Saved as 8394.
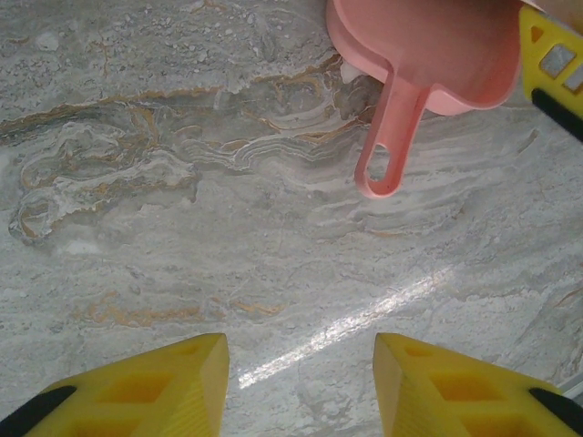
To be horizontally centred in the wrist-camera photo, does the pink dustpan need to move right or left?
left
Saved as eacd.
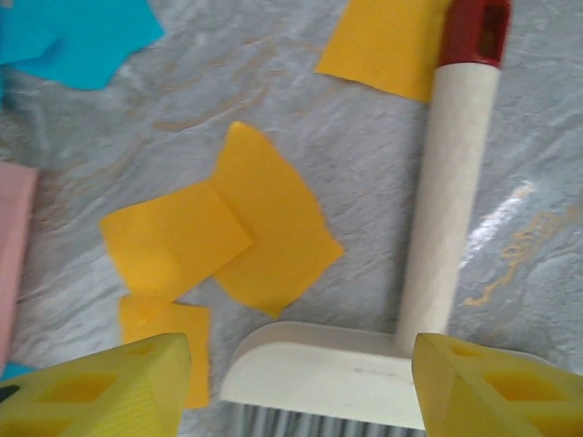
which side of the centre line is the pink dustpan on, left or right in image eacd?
left
